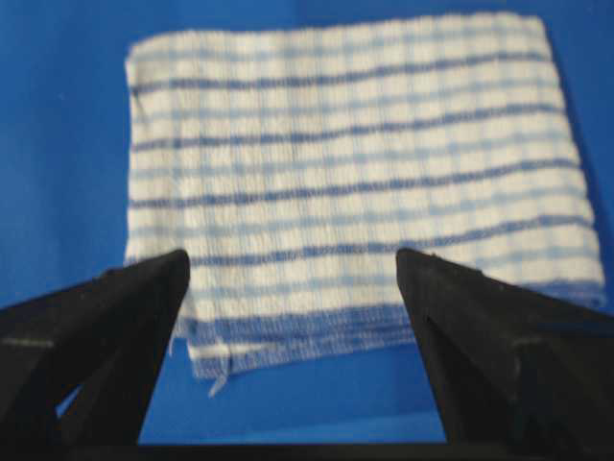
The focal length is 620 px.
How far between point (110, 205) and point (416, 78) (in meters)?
0.15

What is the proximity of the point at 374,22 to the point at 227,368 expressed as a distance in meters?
0.18

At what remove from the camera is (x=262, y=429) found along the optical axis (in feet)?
0.82

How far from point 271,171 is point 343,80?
0.06 m

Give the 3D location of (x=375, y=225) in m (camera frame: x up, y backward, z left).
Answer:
(0.006, -0.264, -0.031)

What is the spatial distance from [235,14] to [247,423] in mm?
196

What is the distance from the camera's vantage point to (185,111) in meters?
0.29

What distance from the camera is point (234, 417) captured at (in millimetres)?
251

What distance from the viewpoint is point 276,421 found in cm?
25.0

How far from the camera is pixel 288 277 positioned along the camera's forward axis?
258 mm

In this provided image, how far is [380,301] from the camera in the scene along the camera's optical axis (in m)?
0.25

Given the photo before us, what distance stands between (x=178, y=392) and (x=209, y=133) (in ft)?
0.38

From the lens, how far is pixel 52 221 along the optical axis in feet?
0.89

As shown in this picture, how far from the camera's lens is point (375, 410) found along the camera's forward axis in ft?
0.82

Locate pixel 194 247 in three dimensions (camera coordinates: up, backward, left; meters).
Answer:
(-0.003, -0.263, 0.046)

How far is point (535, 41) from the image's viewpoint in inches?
11.50

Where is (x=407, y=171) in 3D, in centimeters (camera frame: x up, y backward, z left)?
(3.0, -27.3, -4.6)

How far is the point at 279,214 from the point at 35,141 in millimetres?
119
